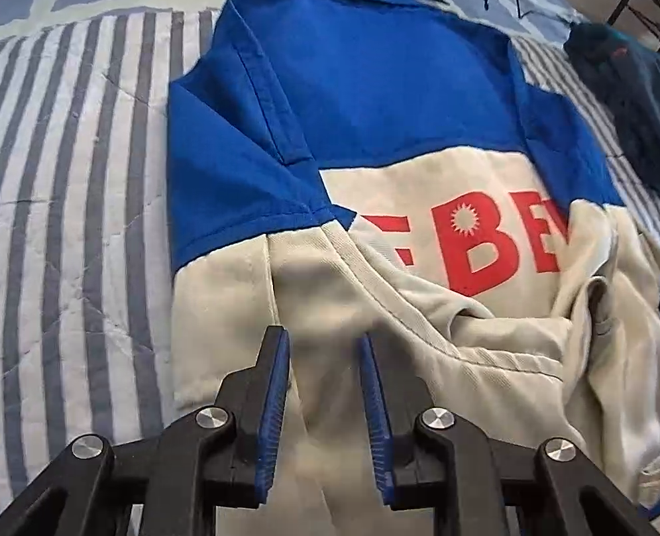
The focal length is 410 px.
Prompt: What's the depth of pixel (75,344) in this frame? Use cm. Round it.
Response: 14 centimeters

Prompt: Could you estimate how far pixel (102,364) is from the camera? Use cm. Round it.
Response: 14 centimeters

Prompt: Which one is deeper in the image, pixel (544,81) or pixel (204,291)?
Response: pixel (544,81)

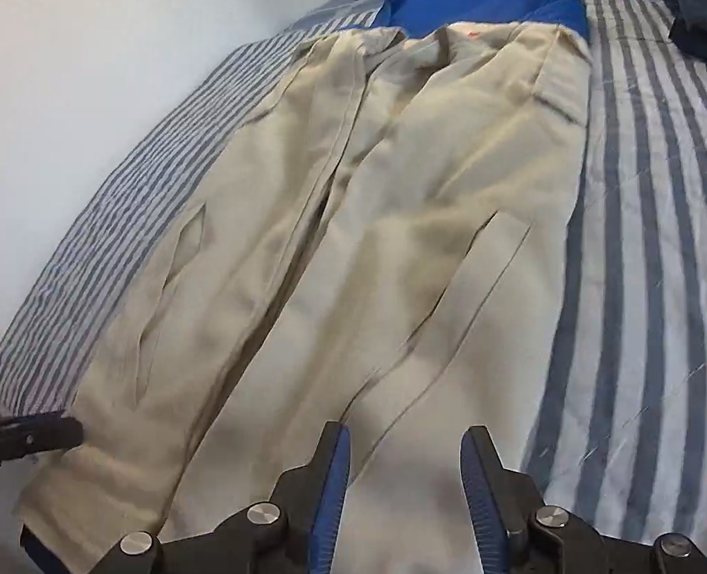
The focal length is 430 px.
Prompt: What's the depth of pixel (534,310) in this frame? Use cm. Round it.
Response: 18 centimeters

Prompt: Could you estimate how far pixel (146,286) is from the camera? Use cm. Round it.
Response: 29 centimeters

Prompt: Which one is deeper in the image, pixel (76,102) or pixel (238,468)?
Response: pixel (76,102)

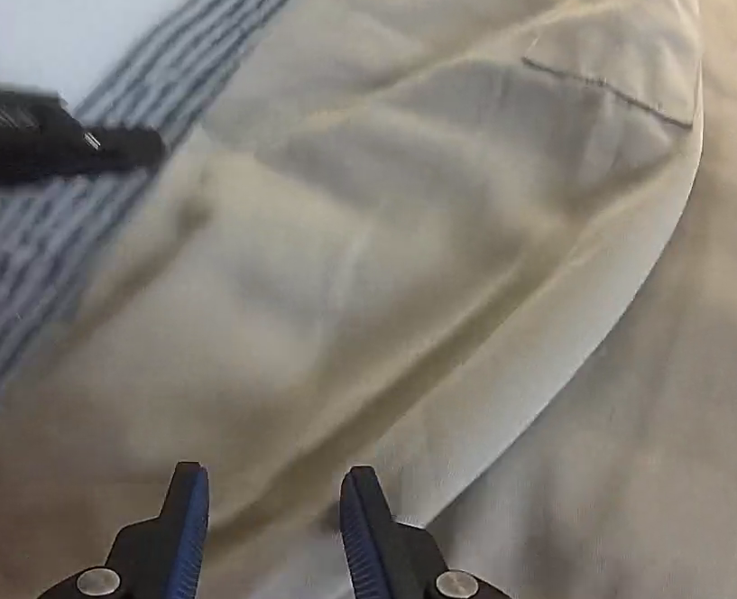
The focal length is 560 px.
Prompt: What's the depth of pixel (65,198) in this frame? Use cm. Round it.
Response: 26 centimeters

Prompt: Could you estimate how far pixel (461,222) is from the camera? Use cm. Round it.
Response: 17 centimeters

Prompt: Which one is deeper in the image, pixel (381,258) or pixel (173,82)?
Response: pixel (173,82)

